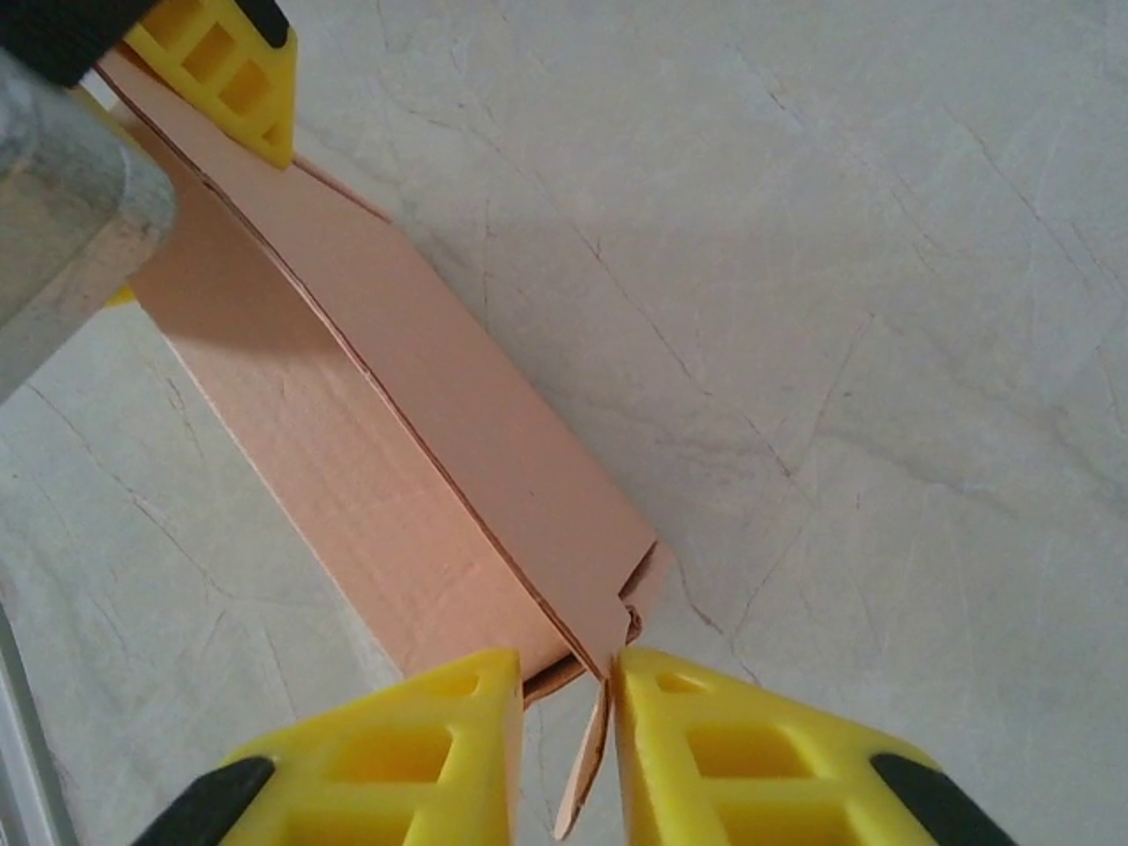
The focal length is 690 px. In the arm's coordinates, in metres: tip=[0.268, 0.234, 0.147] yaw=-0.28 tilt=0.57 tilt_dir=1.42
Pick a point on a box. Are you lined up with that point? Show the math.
Box: at (408, 406)
Where the gripper would land: (575, 658)
Error right in the image ~ -0.026 m
Error up in the image ~ 0.039 m
Image right, in the arm's axes = (cos(yaw), sin(yaw)) = (cos(-0.28), sin(-0.28)) = (0.961, -0.276)
Image up, in the arm's axes = (-sin(yaw), cos(yaw)) = (0.276, 0.961)
Move = error right * image right + error up * image up = -0.026 * (0.961, -0.276) + 0.039 * (0.276, 0.961) = (-0.014, 0.045) m
New position = tip + move = (0.268, 0.234) + (-0.014, 0.045) = (0.254, 0.279) m
Length of the move = sqrt((-0.014)**2 + 0.045**2) = 0.047 m
Lined up (within 0.02 m)? 0.047 >= 0.02, so no
